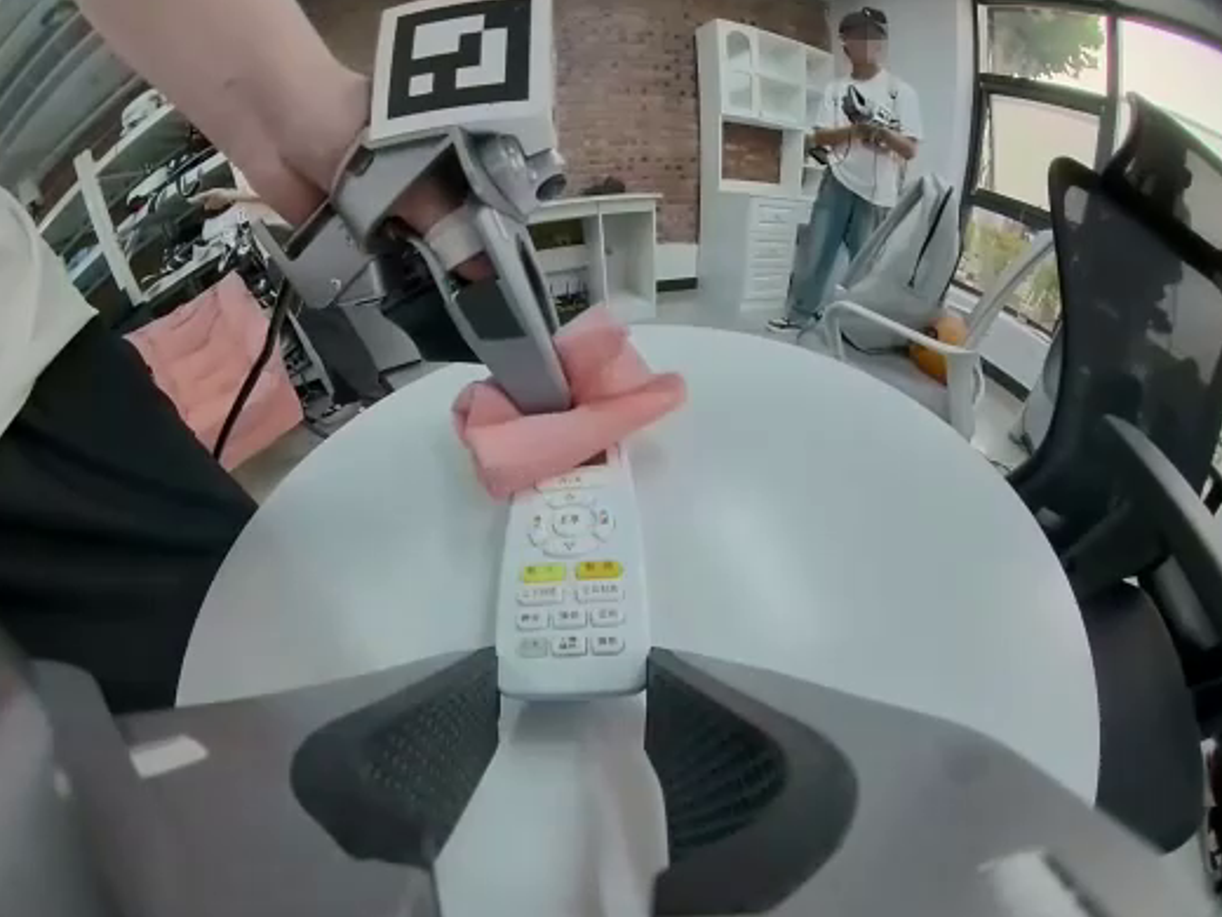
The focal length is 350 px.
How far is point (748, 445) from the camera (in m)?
0.197
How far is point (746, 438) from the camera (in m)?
0.201
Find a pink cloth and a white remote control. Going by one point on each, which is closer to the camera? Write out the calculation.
Pink cloth: at (619, 396), depth: about 16.5 cm
White remote control: at (572, 598), depth: about 11.7 cm
Comparison: 11.7 < 16.5
Closer to the camera: white remote control
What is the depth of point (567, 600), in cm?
11.6
